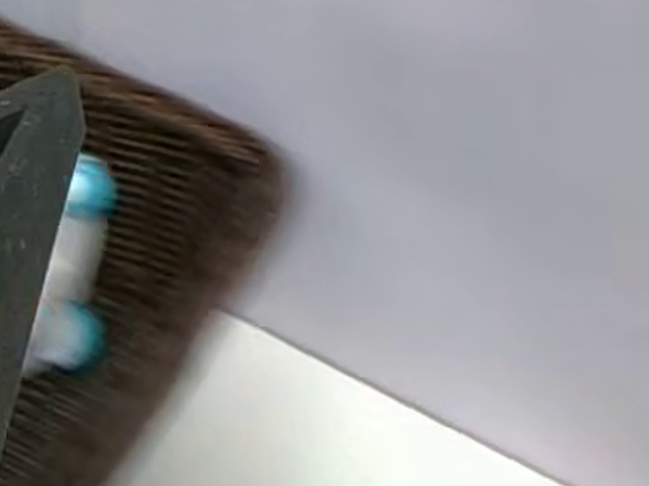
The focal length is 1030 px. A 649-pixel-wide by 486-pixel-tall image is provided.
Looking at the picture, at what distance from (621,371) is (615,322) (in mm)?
23

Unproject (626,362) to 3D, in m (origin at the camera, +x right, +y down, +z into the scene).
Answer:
(0.106, 0.041, 0.361)

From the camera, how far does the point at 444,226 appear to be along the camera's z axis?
364 mm

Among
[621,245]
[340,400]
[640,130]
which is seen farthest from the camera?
[340,400]

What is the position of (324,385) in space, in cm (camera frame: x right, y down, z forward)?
(0.1, 5.9, 44.2)

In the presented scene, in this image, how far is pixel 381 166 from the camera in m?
0.36

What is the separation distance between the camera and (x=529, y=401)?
399 mm

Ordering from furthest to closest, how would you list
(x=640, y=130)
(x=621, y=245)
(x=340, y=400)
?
1. (x=340, y=400)
2. (x=621, y=245)
3. (x=640, y=130)

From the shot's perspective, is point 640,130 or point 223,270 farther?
point 223,270

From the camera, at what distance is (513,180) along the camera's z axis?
334 millimetres

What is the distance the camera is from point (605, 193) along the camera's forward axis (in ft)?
1.05

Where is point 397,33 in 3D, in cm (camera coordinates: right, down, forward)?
(2.3, -6.6, 32.1)

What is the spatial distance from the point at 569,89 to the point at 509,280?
87mm

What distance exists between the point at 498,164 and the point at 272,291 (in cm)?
13.7

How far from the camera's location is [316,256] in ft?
1.34

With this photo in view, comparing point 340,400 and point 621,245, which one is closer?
point 621,245

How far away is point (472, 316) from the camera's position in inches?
15.20

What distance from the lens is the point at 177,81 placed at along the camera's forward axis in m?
0.39

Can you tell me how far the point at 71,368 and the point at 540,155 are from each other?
0.21 metres

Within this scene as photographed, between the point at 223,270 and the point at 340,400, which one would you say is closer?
the point at 223,270

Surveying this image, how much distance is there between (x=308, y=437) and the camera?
1.394 feet

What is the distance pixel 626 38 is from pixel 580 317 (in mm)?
113

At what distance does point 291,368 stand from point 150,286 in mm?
69
